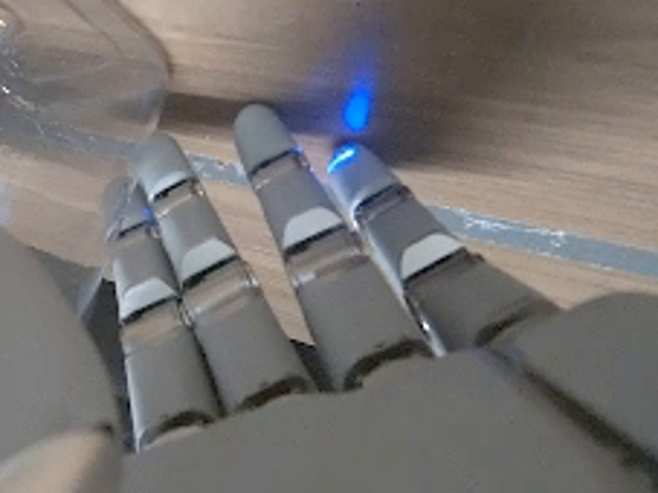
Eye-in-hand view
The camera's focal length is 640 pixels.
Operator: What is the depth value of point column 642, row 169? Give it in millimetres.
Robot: Point column 642, row 169 sits about 170 mm away.
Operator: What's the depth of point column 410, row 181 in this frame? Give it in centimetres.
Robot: Around 19.5 cm.
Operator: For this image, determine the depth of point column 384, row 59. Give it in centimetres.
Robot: Roughly 14.8 cm from the viewpoint.
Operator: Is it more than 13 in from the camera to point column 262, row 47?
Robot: No
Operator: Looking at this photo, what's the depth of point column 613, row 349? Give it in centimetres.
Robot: I'd say 7.8 cm.
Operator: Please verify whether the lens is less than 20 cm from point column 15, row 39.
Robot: Yes
